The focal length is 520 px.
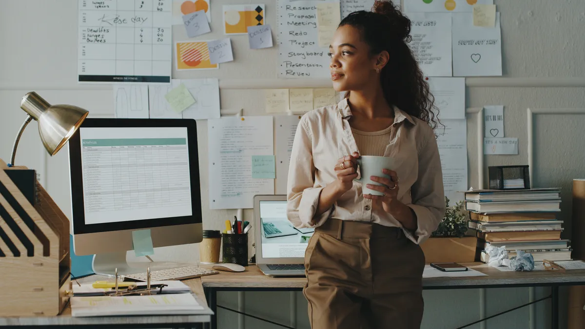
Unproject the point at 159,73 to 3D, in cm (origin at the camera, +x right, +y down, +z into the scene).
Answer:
(-57, -39, 224)

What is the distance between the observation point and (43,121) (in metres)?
1.18

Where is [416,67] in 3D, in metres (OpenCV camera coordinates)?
(0.39, -0.31, 1.65)

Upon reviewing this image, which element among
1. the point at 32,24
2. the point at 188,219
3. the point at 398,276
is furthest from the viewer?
the point at 32,24

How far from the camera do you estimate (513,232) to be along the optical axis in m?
2.13

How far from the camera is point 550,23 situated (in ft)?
7.85

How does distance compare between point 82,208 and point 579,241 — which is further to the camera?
point 579,241

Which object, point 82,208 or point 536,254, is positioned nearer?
point 82,208

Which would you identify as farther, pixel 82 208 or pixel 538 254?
pixel 538 254

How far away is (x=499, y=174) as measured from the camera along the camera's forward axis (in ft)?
7.26

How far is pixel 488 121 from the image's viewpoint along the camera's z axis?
92.8 inches

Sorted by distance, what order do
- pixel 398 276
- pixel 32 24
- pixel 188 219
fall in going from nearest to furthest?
pixel 398 276, pixel 188 219, pixel 32 24

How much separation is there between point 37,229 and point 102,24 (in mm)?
1303

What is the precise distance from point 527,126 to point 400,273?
133cm

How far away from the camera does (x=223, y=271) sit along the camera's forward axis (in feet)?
6.40

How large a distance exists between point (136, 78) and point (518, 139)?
1.71 meters

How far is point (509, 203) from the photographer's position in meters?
2.13

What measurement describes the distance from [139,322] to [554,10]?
2.25 m

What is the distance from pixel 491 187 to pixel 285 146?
909 millimetres

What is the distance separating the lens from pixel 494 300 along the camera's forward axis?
93.1 inches

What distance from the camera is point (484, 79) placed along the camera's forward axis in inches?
92.7

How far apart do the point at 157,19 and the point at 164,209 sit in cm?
92

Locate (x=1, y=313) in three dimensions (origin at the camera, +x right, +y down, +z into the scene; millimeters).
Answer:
(-628, 322, 1130)
